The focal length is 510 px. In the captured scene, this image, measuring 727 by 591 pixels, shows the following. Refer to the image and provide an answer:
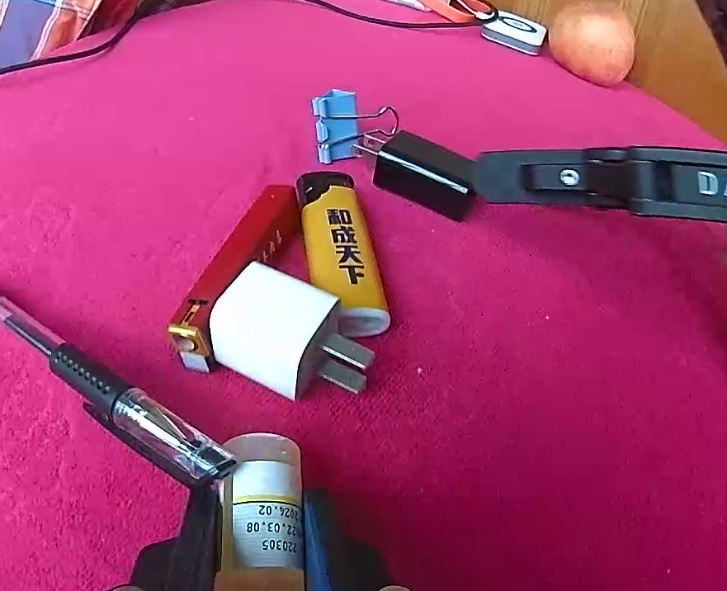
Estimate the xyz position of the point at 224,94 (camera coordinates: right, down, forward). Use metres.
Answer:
(-0.076, -0.123, 0.281)

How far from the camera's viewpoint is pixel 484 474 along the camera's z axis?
0.461ft

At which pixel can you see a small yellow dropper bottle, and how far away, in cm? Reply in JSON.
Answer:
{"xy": [260, 546], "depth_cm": 9.6}

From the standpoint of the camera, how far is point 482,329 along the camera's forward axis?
0.179 metres

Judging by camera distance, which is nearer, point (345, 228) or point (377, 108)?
point (345, 228)

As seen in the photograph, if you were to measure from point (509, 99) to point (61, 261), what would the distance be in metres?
0.309

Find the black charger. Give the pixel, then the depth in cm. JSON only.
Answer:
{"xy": [422, 172], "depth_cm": 21.2}

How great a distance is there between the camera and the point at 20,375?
13.3 centimetres

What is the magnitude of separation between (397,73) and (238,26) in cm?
15.0

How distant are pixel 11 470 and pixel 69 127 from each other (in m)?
0.207

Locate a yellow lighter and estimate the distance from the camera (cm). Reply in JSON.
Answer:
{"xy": [342, 251], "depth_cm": 17.5}

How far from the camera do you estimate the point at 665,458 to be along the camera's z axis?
0.157 metres

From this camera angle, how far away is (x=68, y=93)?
0.274m

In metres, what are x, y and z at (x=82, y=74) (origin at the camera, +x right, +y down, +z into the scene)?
(-0.184, -0.166, 0.296)

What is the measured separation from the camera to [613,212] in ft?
0.854

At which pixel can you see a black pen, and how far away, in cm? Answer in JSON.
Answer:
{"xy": [90, 371], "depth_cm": 12.5}

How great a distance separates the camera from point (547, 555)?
12.6 cm

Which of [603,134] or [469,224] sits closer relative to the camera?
[469,224]

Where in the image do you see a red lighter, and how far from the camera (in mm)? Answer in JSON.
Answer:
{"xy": [239, 247], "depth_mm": 164}

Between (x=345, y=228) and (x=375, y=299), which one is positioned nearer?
(x=375, y=299)

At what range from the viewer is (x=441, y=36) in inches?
16.89

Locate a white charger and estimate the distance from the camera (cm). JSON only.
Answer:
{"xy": [282, 331], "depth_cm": 13.1}

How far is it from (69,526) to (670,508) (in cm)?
19.1
